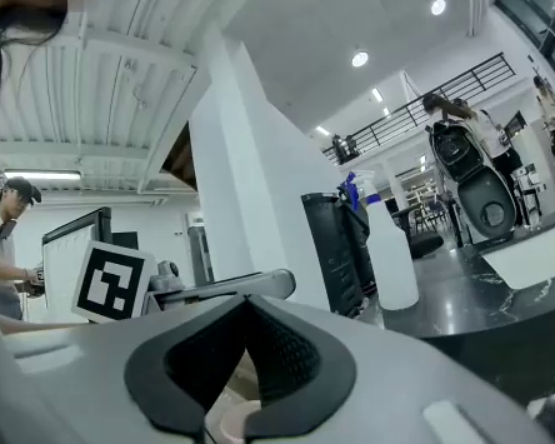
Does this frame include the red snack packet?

No.

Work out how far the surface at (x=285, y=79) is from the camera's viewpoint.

4.11 metres.

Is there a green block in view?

No.

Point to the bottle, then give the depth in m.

(x=393, y=254), 0.32 metres

